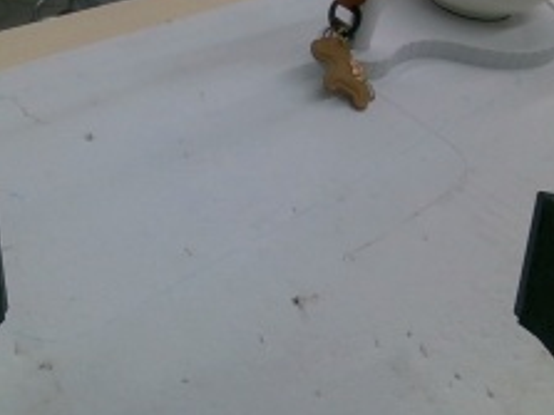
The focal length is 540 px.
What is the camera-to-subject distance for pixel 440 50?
0.43m

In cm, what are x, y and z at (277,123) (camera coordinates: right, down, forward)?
(-0.1, -5.4, 34.6)

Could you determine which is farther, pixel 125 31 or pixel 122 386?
pixel 125 31

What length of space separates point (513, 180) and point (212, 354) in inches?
8.67

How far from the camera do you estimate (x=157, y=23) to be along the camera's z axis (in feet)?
1.34

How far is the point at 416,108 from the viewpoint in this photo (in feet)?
1.26

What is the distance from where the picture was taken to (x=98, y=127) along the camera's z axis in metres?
0.31

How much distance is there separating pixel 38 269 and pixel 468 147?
270mm

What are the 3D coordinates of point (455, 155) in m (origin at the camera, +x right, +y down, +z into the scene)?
(0.111, -0.033, 0.354)

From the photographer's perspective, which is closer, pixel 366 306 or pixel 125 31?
pixel 366 306

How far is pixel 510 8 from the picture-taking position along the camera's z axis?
1.438 feet

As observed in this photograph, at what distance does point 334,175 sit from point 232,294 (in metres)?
0.11

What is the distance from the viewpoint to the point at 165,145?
0.32m

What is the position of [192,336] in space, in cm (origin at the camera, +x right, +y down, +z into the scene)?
(-3.7, 5.6, 23.4)

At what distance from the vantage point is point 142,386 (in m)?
0.21

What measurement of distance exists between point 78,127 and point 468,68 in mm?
299

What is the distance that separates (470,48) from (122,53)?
0.26 m

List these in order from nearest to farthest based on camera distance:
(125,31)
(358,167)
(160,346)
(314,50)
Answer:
(160,346)
(358,167)
(314,50)
(125,31)

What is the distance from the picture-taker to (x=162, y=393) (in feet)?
0.70

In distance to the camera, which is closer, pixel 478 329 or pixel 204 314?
pixel 204 314

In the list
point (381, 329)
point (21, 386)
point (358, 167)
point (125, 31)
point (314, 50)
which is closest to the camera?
point (21, 386)

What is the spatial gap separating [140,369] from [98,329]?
0.03 metres

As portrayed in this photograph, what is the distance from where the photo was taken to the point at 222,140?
32.6 centimetres
